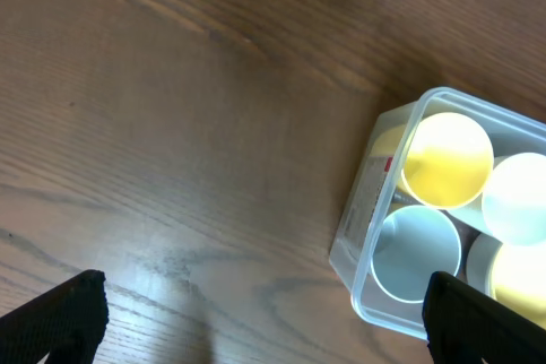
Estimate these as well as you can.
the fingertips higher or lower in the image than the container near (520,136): lower
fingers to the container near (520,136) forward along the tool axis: 20.8 cm
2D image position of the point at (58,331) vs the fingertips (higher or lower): lower
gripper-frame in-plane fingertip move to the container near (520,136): 21.4 cm to the right, then 4.1 cm down
